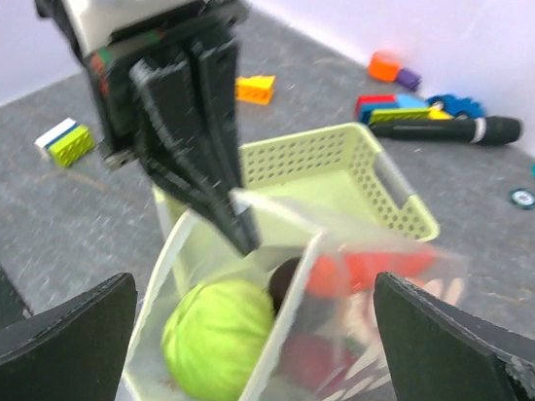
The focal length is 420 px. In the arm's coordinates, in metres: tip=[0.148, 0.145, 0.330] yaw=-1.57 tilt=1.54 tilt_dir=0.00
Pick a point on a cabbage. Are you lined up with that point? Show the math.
Cabbage: at (215, 337)
Spot straight below the gripper: (254, 355)
Offset right in the picture ≈ -0.028 m
Offset up in the picture ≈ 0.045 m
Picture right, in the arm's axes = (cos(yaw), sin(yaw)) = (cos(-1.57), sin(-1.57)) = (0.001, -1.000)
Picture up, in the arm's axes = (-sin(yaw), cos(yaw)) = (1.000, 0.001)
Move = offset right × picture right + offset up × picture up = -0.028 × (0.001, -1.000) + 0.045 × (1.000, 0.001) = (0.045, 0.028) m
Target = tip + move = (0.148, 0.145) + (0.045, 0.028) = (0.193, 0.173) m
Distance to move = √(0.045² + 0.028²) = 0.053 m
Lined up (within 0.02 m)? 0.053 ≥ 0.02, so no
